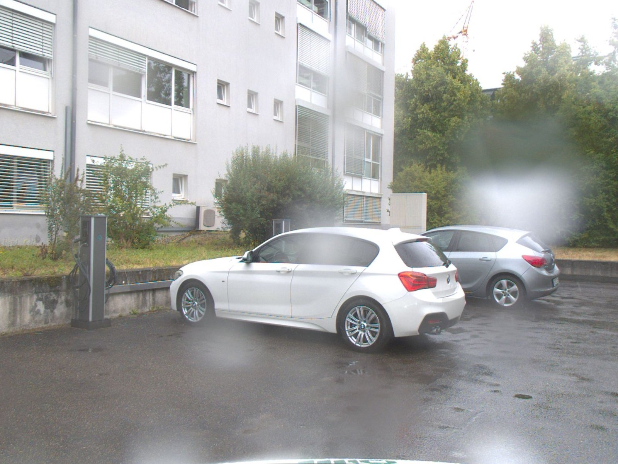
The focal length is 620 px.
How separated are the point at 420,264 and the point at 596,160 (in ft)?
60.4

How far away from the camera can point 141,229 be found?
47.5 feet

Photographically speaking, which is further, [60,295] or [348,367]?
[60,295]

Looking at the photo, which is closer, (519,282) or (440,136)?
(519,282)

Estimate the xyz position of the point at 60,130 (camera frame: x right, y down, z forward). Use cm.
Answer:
(-595, -231, 1494)

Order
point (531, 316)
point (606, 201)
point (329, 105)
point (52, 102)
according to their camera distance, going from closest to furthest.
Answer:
point (531, 316), point (52, 102), point (606, 201), point (329, 105)

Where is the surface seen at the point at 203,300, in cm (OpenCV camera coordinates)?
(-150, 93, 890)

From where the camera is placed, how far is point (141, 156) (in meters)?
17.3

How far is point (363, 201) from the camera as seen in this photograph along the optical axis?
99.1ft

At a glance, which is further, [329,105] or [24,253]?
[329,105]

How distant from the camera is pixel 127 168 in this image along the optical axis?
55.1 ft

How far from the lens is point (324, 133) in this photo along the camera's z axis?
2698 centimetres

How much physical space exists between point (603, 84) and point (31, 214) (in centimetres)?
2250

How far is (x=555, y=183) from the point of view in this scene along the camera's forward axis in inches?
927

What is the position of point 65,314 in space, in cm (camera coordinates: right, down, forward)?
(-335, 108, 861)

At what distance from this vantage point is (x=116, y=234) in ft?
47.1

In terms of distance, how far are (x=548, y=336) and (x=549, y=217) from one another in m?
17.4

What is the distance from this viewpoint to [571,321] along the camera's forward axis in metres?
10.2

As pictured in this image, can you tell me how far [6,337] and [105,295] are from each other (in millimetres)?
1346

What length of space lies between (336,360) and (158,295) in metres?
3.83

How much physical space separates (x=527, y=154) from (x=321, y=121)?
859 centimetres

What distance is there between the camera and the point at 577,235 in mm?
23759

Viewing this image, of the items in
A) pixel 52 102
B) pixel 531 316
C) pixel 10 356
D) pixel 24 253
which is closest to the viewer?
pixel 10 356
